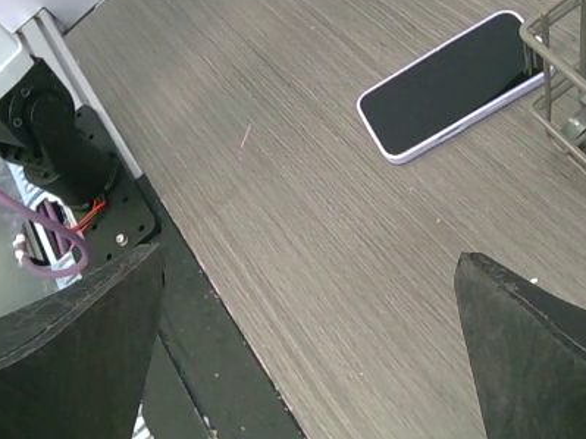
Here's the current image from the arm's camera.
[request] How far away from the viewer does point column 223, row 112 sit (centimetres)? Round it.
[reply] 55 centimetres
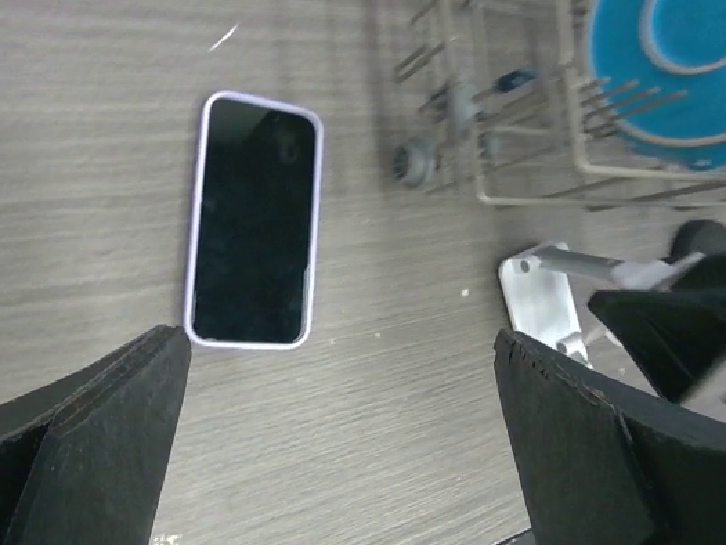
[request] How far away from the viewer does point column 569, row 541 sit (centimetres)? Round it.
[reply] 10 centimetres
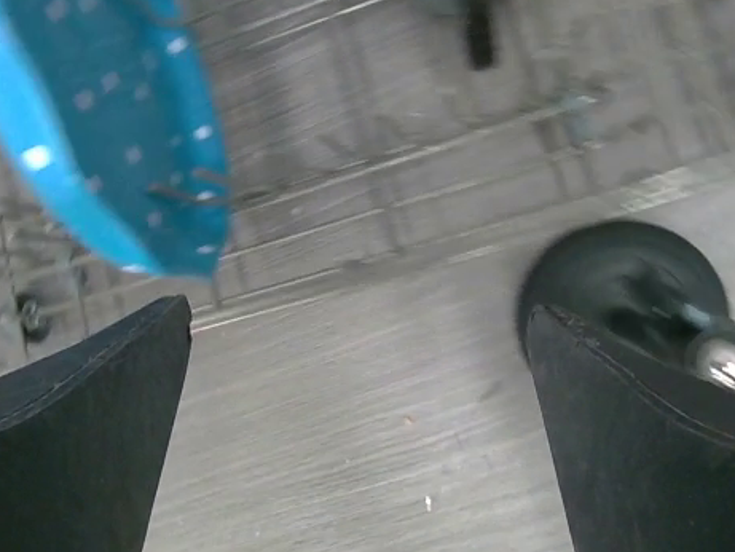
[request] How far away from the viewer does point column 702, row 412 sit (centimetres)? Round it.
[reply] 8 centimetres
